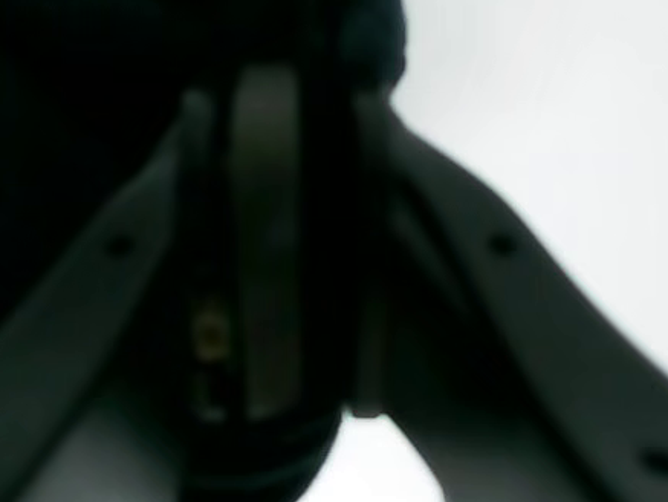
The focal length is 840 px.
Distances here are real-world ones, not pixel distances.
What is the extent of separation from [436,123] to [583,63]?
66 mm

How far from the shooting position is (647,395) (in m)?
0.066

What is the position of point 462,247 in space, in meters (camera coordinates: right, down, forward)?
(0.012, -0.001, 0.083)

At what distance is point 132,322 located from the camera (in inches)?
2.97

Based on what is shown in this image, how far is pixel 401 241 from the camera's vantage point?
8.9 centimetres

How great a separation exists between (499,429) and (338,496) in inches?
8.16

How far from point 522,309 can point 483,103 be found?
0.226 meters

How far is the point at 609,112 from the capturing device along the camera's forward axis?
0.310 metres

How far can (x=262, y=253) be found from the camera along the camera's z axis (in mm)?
101

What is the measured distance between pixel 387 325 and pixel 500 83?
0.697ft

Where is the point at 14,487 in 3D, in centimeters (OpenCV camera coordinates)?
(-2.1, 1.6, 5.7)

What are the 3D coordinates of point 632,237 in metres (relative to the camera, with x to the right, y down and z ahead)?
(0.109, -0.006, 0.313)

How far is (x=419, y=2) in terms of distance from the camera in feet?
0.922

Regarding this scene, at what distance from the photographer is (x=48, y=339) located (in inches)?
2.82

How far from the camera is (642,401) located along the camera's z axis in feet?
0.216

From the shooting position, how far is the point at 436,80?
0.933 ft
